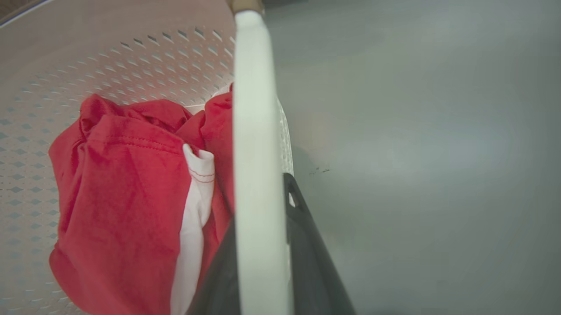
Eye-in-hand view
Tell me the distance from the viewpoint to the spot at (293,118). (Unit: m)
0.205
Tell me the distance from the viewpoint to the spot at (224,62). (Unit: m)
0.158
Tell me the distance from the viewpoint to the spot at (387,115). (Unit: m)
0.182
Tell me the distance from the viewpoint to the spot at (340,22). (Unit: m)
0.192
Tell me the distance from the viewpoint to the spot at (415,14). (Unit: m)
0.176
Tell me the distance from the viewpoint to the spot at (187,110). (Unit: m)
0.203
